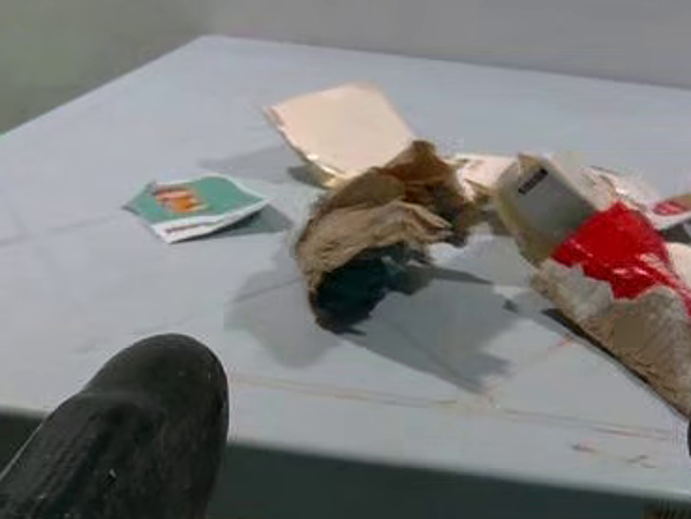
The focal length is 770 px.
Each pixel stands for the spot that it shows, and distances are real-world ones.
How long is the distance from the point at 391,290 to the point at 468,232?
4.6 centimetres

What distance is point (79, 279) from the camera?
1.140 ft

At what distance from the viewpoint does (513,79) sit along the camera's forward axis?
0.88 metres

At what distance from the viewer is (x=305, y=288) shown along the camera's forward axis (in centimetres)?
35.5

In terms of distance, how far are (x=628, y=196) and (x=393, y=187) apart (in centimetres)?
26.4

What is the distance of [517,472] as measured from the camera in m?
0.25

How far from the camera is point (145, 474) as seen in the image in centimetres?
7.3

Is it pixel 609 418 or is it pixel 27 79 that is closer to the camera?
pixel 609 418

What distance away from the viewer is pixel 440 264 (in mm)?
392

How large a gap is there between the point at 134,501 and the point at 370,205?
0.781 ft

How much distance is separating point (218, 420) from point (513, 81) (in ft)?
2.75

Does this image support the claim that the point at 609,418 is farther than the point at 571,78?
No

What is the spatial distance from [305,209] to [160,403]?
0.36m

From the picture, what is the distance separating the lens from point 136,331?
310 millimetres

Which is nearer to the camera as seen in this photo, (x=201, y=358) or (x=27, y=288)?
(x=201, y=358)

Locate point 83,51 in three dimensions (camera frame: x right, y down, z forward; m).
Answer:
(-0.322, -0.255, 0.995)

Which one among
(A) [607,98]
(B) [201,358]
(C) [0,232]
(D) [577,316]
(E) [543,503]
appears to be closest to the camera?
(B) [201,358]

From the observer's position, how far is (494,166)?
19.21 inches

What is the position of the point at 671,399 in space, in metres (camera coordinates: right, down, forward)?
(0.130, 0.056, 0.289)

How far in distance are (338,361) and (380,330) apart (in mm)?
33

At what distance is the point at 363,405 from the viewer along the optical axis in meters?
0.28

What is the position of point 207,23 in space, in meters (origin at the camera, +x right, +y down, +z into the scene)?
(-0.166, -0.286, 0.969)

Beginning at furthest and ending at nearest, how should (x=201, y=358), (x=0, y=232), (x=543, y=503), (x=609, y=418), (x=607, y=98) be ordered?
(x=607, y=98) → (x=0, y=232) → (x=609, y=418) → (x=543, y=503) → (x=201, y=358)
